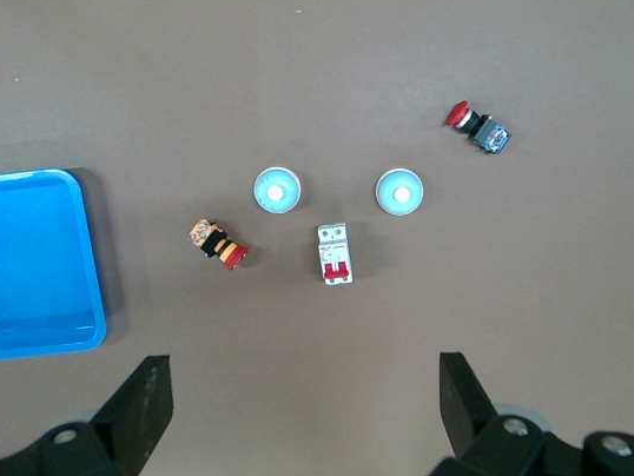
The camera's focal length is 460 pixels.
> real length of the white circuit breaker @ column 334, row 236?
2.9 in.
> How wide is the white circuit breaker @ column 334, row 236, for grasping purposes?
1.5 in.
